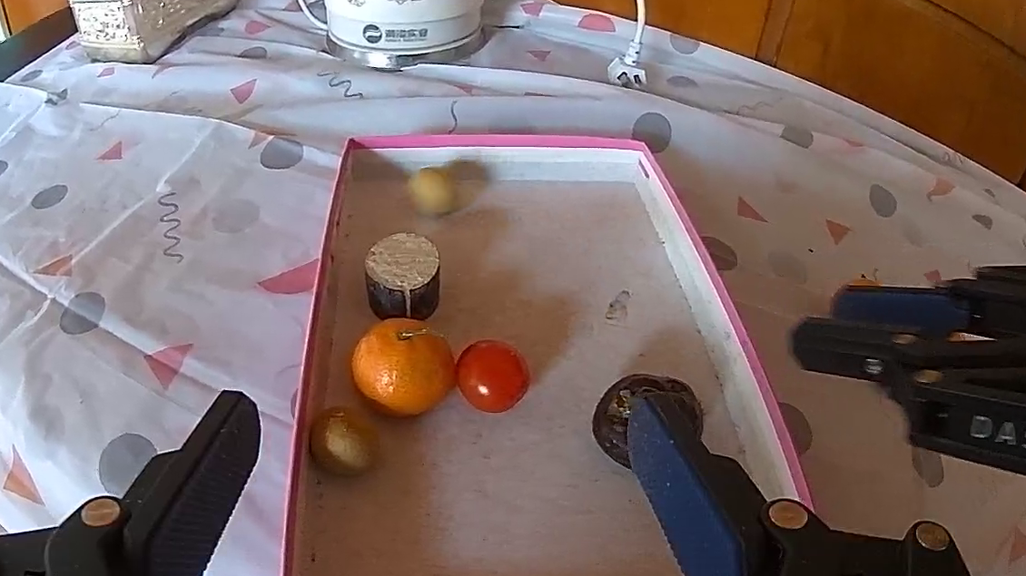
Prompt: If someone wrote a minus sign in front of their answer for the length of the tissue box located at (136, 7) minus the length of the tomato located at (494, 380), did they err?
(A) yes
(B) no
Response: (A)

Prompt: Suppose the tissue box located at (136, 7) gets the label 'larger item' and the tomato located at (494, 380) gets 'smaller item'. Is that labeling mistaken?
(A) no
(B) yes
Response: (A)

